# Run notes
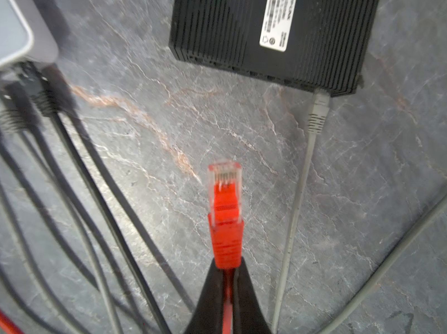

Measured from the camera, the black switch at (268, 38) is 0.129m away.
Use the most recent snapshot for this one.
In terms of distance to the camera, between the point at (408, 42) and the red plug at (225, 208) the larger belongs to the point at (408, 42).
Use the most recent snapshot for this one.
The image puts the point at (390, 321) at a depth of 0.223m.
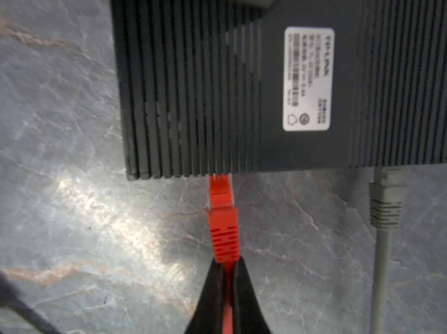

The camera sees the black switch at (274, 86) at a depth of 0.070m.
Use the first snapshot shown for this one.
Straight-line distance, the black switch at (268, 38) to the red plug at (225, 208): 0.119m.
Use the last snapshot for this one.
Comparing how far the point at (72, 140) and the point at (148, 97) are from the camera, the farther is the point at (72, 140).
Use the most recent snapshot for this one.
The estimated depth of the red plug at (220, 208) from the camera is 0.077m.
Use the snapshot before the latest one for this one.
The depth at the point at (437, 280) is 0.219m.
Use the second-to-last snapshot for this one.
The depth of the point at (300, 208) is 0.184m.
